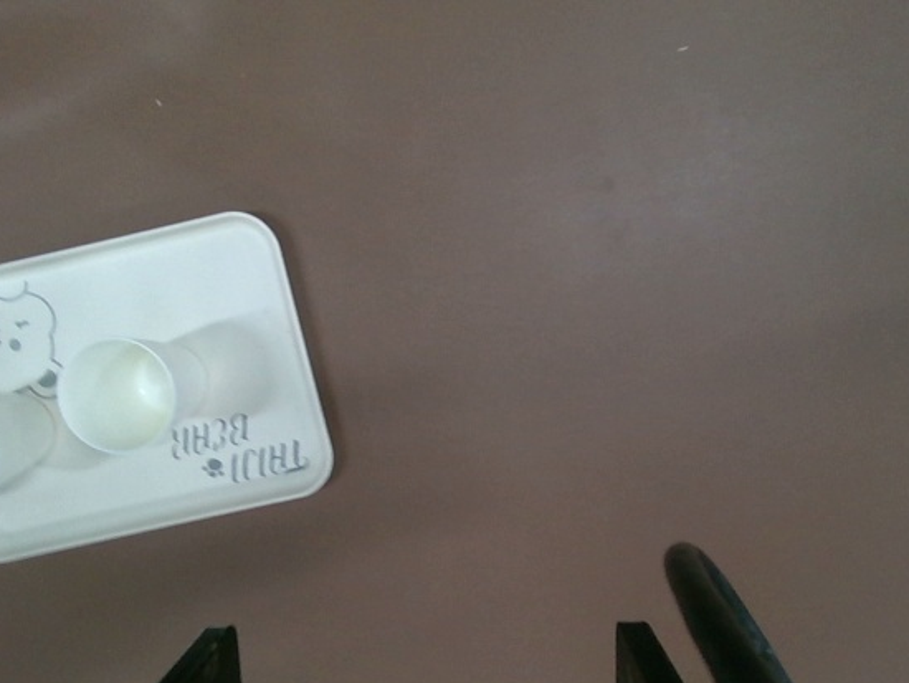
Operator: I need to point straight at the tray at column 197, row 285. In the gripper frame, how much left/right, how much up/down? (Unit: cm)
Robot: left by 19.0 cm, then up by 10.8 cm
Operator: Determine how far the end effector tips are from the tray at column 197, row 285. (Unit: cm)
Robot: 39.8 cm
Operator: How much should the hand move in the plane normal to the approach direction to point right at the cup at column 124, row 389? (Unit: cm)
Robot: left by 23.2 cm, then up by 3.3 cm
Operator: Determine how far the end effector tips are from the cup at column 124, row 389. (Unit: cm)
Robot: 38.1 cm
